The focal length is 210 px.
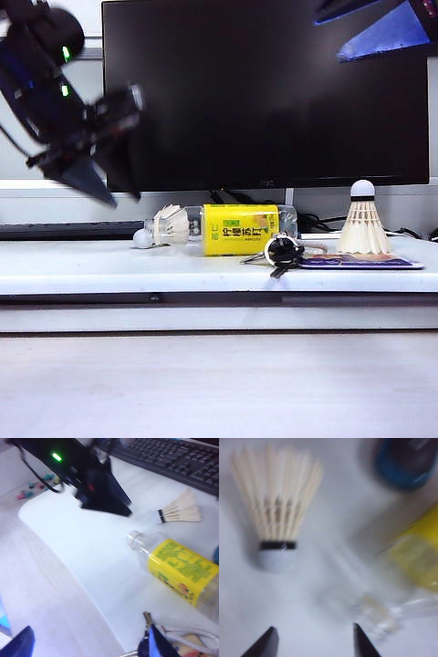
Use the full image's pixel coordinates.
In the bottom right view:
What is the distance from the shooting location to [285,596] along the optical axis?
0.163 meters

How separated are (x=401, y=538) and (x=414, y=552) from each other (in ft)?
0.059

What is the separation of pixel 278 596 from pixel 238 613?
3.0 centimetres

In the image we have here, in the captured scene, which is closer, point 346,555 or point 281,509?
point 281,509

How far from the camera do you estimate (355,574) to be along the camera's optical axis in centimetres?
17.7

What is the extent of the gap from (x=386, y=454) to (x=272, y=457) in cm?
10.1

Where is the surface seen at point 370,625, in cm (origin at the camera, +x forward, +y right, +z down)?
(16.9, 3.5, 6.4)

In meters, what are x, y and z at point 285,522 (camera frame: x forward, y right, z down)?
(0.153, -0.031, -0.019)

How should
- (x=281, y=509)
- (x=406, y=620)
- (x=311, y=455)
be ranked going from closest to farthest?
1. (x=281, y=509)
2. (x=406, y=620)
3. (x=311, y=455)

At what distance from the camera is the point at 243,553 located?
166mm

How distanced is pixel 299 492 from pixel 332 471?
60mm

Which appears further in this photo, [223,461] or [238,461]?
[223,461]

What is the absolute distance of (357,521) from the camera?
7.46 inches

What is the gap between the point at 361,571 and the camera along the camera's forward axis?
0.178 m

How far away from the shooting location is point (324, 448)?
20.3 cm

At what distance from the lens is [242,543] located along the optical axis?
0.168 m

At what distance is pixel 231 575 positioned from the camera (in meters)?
0.161

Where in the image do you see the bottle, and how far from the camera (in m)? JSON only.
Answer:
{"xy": [427, 556], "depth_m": 0.135}
